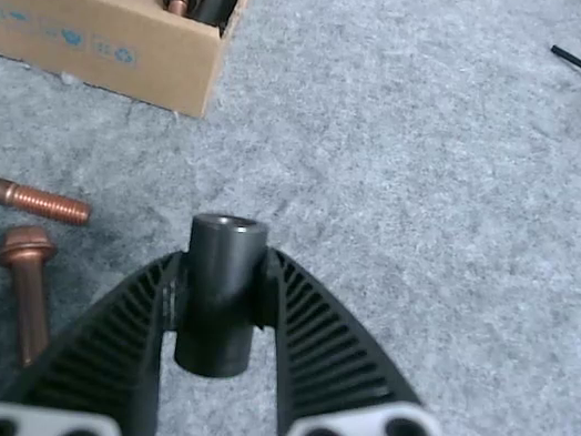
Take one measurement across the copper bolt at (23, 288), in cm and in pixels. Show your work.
Physical size: about 3.8 cm
Endpoints: (19, 342), (29, 226)
Size in the image = sqrt((29 - 19)^2 + (342 - 226)^2) = 116 px
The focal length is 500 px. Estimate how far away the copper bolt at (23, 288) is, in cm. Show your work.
Distance = focal length * physical size / size in the image = 500 * 3.8 / 116 = 16.4 cm
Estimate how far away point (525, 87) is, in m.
0.30
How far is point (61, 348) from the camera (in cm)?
8.6
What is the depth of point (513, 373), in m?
0.20
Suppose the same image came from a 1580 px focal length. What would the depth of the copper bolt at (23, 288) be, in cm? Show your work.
Distance = focal length * physical size / size in the image = 1580 * 3.8 / 116 = 51.8 cm
